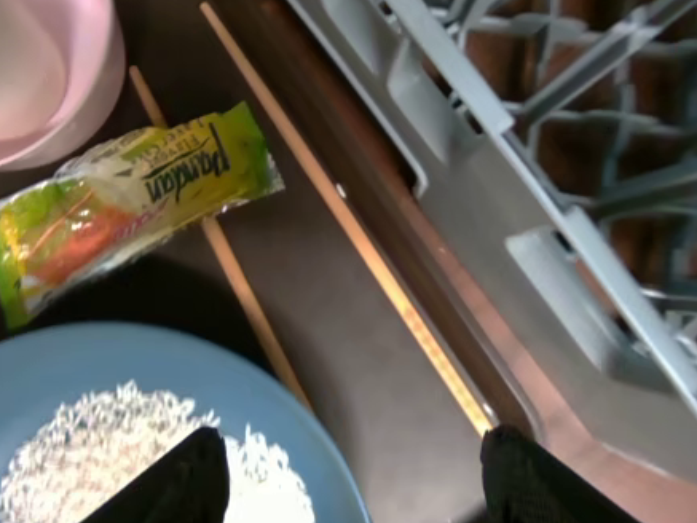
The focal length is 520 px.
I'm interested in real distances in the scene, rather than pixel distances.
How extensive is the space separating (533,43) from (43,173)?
0.754 ft

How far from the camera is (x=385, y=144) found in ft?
0.798

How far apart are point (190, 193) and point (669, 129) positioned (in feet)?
0.717

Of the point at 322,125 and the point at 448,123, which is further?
the point at 322,125

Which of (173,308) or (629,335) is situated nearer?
(629,335)

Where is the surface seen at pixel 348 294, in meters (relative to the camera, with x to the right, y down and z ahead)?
(0.000, 0.015, 0.240)

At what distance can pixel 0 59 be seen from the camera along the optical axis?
0.586 feet

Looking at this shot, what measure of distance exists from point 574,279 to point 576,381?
0.058m

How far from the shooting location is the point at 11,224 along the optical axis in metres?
0.225

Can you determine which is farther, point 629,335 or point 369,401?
point 369,401

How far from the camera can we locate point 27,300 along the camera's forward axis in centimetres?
22.5

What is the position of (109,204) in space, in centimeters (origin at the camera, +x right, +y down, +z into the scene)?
(-10.5, -2.5, 22.8)

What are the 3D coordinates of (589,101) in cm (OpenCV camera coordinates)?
(11.2, -7.4, 24.1)

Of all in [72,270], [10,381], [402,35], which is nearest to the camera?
[402,35]

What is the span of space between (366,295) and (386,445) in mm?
70

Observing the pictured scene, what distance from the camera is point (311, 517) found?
229mm

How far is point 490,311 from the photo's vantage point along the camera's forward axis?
24.5 cm

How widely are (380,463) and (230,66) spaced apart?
196mm

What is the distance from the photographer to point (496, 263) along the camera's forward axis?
21.1 centimetres

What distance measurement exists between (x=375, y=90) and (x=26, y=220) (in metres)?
0.160

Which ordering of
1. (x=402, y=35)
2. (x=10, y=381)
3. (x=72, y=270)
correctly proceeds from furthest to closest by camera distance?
(x=72, y=270) > (x=10, y=381) > (x=402, y=35)

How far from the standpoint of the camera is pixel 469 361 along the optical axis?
24.1cm

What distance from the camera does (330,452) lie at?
0.196m
